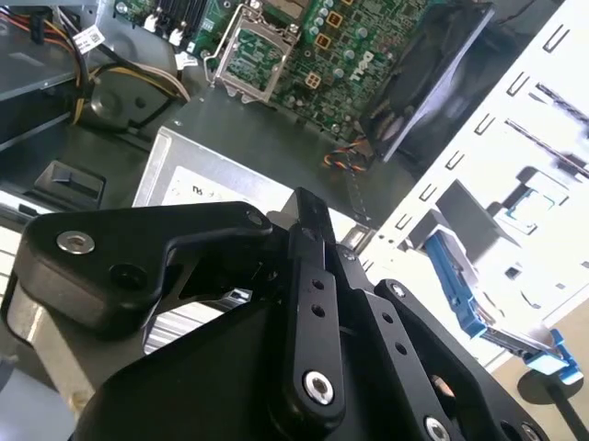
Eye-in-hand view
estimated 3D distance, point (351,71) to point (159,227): 27.9 cm
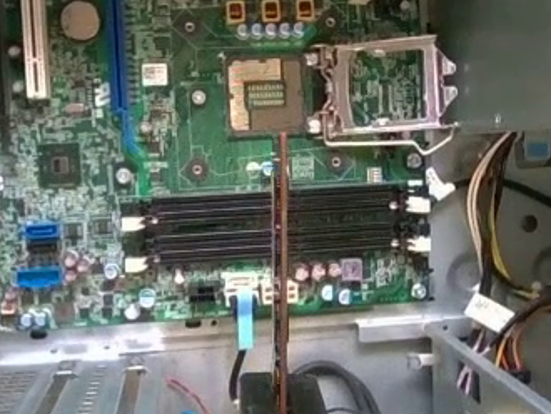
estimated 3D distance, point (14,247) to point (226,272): 11.2 cm
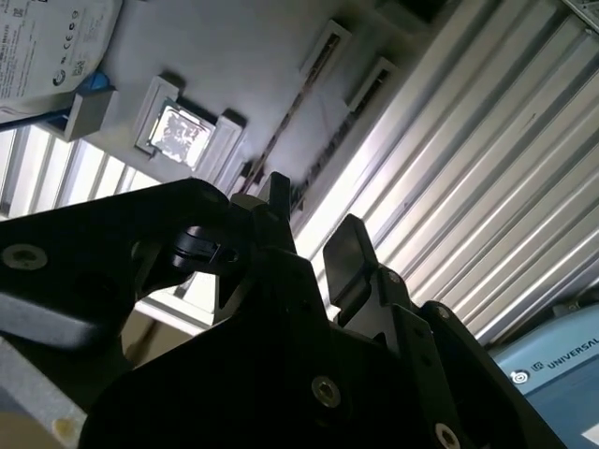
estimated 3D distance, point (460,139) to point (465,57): 5.4 cm
